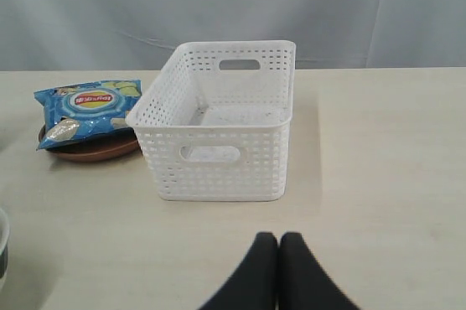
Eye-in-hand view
Question: Does the width of the white perforated plastic basket at (x=220, y=137) exceed 6 centimetres? Return JSON.
Answer: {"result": true}

Question: Tell me the distance from the camera to the white perforated plastic basket at (x=220, y=137). In centimetres, please. Return JSON.
Answer: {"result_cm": 34.6}

